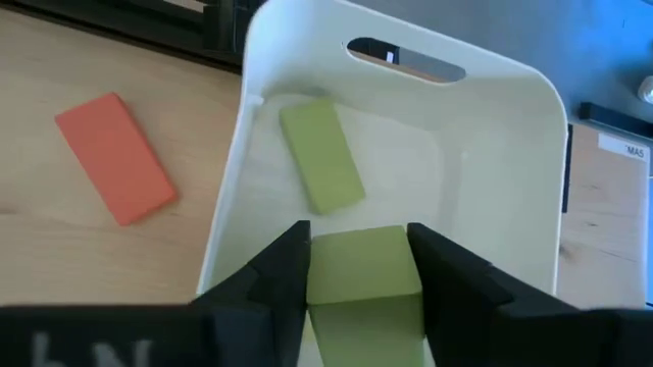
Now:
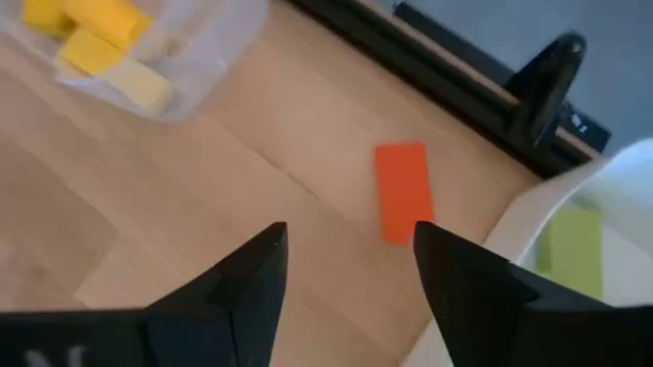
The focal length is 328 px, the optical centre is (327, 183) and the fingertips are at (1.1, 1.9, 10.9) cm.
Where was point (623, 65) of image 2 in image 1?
out of view
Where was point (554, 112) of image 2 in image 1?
[232, 7]
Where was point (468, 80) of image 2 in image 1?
[146, 2]
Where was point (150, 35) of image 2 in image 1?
out of view
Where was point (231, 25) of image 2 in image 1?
out of view
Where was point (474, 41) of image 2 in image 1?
out of view
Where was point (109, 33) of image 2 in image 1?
out of view
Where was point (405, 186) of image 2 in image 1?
[120, 155]
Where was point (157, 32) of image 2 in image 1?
out of view
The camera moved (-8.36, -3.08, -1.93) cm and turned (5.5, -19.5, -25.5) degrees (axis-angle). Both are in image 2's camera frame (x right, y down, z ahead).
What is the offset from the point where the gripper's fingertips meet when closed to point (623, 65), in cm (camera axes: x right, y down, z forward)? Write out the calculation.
Same point in image 1: out of view, so can't triangulate
Estimated depth ≈ 21.8 cm
Right of the camera ≈ 20.0 cm
Down from the camera ≈ -7.9 cm
From the fingertips = (right, down, depth) − fingertips = (20.0, -7.9, 21.8) − (1.1, 1.9, 10.9) = (18.9, -9.8, 10.9) cm
Between the fingers? no
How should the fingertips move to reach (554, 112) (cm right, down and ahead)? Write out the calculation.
Same point in image 1: (232, 7)
Lens distortion: small
With the camera's turn undone = (232, 7) rotated by (-5.5, 19.5, 25.5) degrees = (418, 47)
Shift in x = 418 − 554 = -136 px
Pixels from centre = 418 − 327 = 91 px
Depth = (focal length × move right − pixels from centre × move ahead) ÷ shift = (328 × (-8.36) − 91 × (-1.93)) ÷ (-136) = (-2742.08 − (-175.63)) ÷ (-136) = -2566.45 ÷ (-136) = 18.9 cm
Right of the camera ≈ 13.3 cm
Down from the camera ≈ -4.1 cm
From the fingertips = (right, down, depth) − fingertips = (13.3, -4.1, 18.9) − (1.1, 1.9, 10.9) = (12.2, -6.0, 8.0) cm
Between the fingers? no
